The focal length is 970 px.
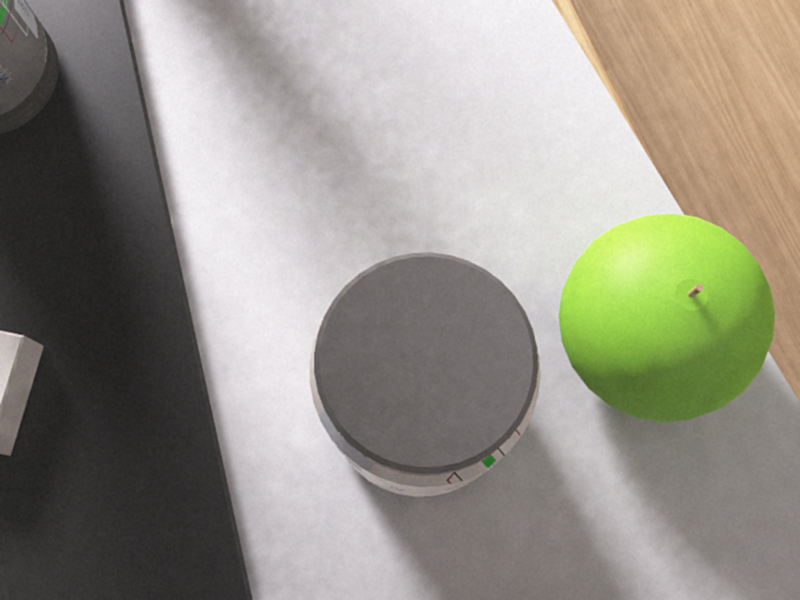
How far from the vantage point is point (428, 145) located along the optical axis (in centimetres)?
44.2

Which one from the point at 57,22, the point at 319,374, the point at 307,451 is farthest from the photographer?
the point at 57,22

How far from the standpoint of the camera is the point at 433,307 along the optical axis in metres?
0.31

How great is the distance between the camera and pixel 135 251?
41.8cm

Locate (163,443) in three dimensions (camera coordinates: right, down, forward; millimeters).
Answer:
(-97, 59, 398)

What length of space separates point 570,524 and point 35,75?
0.973ft

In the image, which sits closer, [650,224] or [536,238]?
[650,224]

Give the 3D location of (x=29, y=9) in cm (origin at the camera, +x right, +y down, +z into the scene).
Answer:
(-15.7, -12.3, 41.1)

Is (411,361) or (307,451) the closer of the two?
(411,361)

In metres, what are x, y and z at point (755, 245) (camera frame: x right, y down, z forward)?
(0.425, -0.065, 1.159)

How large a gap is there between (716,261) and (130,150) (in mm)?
252

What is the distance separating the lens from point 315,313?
424mm

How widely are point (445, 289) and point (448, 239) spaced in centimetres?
11.8

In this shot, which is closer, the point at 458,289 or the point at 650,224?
the point at 458,289

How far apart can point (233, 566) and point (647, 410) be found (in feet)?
0.57

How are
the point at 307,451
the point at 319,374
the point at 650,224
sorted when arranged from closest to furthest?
the point at 319,374
the point at 650,224
the point at 307,451

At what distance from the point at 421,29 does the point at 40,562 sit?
0.941 feet

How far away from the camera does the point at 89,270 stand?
1.364 feet

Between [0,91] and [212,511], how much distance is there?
0.20 m

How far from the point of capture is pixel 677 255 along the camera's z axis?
13.89 inches

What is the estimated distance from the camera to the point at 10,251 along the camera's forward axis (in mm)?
418

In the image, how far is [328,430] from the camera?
1.064 feet

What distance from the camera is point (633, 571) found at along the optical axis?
0.40 m
